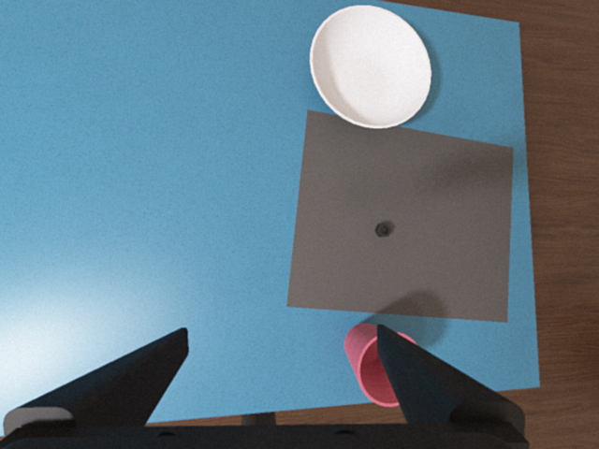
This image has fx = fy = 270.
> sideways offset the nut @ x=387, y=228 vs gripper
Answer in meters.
0.132m to the right
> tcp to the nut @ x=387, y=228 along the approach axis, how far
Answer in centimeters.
approx. 28.8cm
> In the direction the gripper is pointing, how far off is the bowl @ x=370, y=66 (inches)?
approx. 12.8in
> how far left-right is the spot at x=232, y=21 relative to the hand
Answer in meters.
0.092m to the left
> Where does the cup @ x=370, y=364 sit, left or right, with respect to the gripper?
right
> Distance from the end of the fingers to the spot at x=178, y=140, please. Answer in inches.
approx. 13.2in
